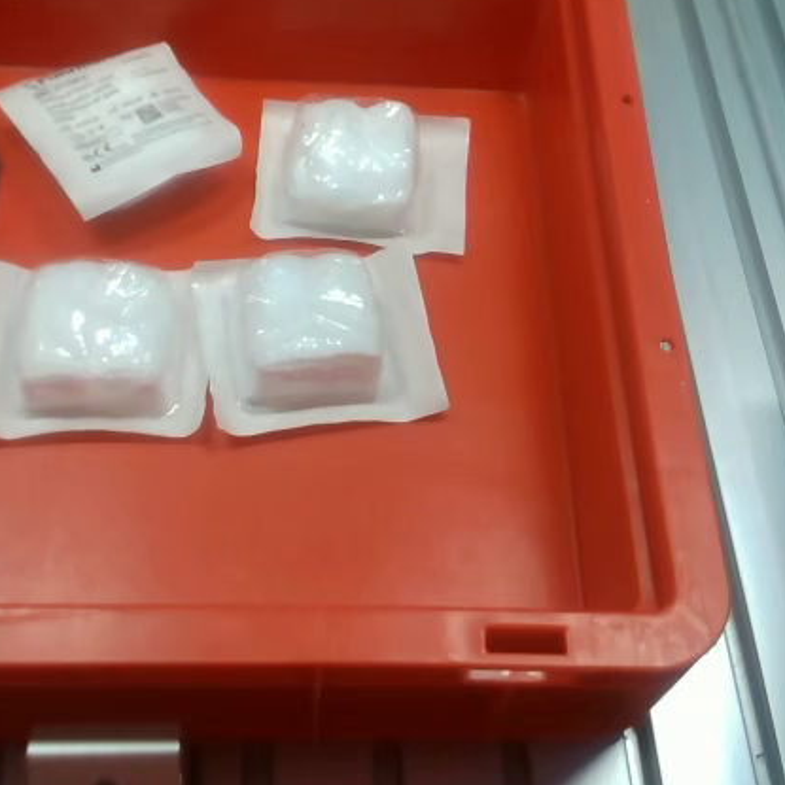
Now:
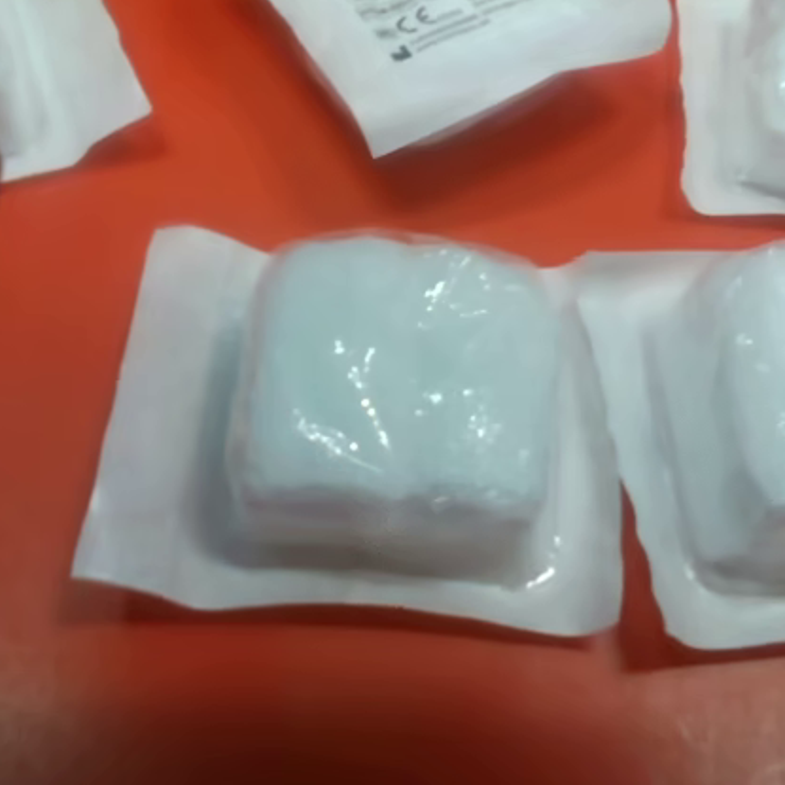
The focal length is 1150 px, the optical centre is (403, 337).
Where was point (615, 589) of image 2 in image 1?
[201, 414]
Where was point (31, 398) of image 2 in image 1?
out of view
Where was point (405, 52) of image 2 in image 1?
[98, 167]
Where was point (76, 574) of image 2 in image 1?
out of view
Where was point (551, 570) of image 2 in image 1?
[173, 409]
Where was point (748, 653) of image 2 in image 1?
[264, 439]
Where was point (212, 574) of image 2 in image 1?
[11, 422]
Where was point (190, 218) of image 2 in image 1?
out of view
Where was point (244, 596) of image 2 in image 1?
[27, 431]
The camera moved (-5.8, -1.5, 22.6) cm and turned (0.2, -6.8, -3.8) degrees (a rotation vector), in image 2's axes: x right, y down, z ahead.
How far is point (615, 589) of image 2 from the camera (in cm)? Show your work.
Same point in image 1: (201, 414)
Lens distortion: small
Without the rotation = (201, 414) rotated by (-0.2, 6.8, 3.8) degrees = (335, 408)
Shift in x = 335 - 615 = -280 px
Pixels from centre = 335 - 403 = -68 px
Depth = (focal length · move right - pixels from centre · move ahead) / shift = (1150 · (-5.8) - (-68) · 22.6) / (-280) = (-6670 - (-1536.8)) / (-280) = -5133.2 / (-280) = 18.3 cm
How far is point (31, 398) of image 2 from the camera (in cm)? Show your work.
Same point in image 1: out of view, so can't triangulate
Estimated depth ≈ 20.5 cm
